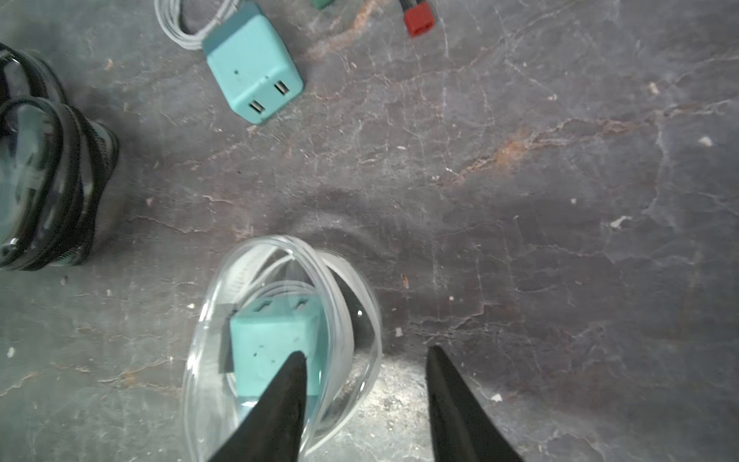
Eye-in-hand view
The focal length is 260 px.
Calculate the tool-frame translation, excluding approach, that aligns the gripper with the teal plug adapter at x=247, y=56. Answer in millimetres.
left 64 mm, up 101 mm
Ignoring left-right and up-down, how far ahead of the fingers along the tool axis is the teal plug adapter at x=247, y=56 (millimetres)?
approx. 99 mm
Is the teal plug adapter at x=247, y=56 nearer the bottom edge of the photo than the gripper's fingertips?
no
